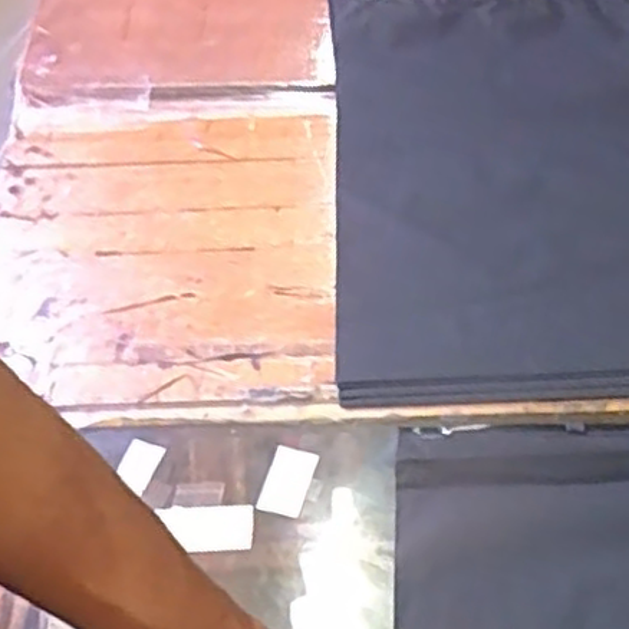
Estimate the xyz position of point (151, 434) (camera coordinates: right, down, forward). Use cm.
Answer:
(-9.8, 7.5, 56.2)

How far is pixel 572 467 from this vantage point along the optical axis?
0.509 metres

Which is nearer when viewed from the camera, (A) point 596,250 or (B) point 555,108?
(A) point 596,250

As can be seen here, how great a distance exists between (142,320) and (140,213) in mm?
90

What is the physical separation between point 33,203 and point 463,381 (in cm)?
33.7

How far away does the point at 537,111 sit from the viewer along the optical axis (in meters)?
0.646

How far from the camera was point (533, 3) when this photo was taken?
694mm

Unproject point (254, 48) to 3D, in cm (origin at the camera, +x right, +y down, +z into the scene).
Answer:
(-4.4, -21.3, 73.1)

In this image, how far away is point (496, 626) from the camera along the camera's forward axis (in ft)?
1.529

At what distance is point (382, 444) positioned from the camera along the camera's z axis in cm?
53.8

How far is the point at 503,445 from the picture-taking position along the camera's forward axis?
1.720 ft

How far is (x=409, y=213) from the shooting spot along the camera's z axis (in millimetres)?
628

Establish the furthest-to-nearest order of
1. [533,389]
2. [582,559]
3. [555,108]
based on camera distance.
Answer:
1. [555,108]
2. [533,389]
3. [582,559]

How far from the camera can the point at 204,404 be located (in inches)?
22.42

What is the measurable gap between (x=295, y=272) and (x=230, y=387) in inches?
3.79

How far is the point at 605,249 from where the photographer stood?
57.7 cm

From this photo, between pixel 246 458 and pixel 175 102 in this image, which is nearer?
pixel 246 458

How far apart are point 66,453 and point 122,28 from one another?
446 mm

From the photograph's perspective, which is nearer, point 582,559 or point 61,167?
point 582,559

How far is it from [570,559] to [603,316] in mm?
169

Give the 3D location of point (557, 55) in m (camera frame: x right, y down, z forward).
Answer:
(0.191, -0.203, 0.673)

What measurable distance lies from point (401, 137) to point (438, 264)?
11.5 centimetres

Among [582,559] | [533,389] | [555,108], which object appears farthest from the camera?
[555,108]
